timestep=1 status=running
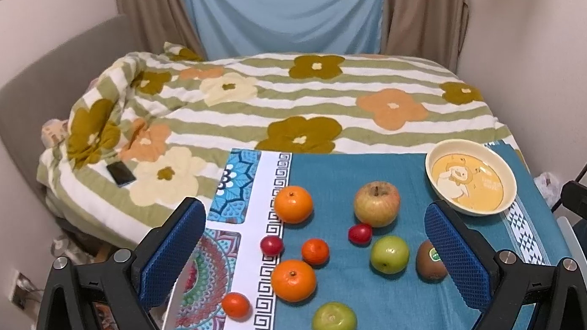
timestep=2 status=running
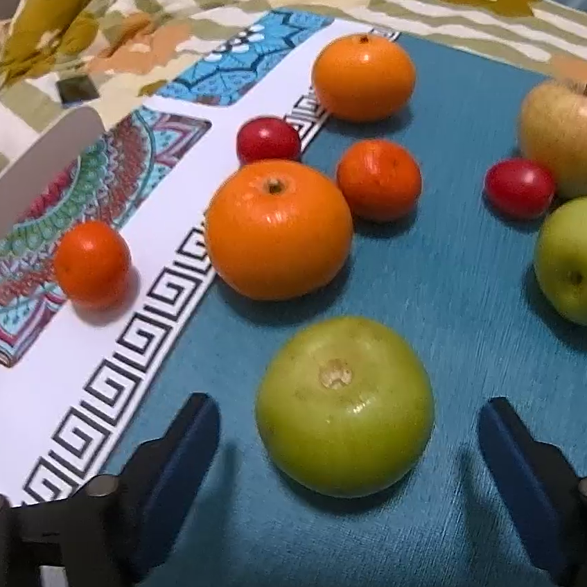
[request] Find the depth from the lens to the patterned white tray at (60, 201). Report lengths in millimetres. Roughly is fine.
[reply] 199 millimetres.
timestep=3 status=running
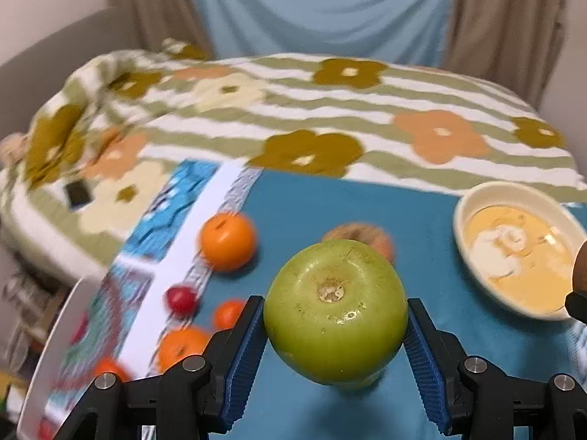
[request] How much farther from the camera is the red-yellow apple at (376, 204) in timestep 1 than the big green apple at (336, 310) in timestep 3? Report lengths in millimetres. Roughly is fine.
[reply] 256 millimetres.
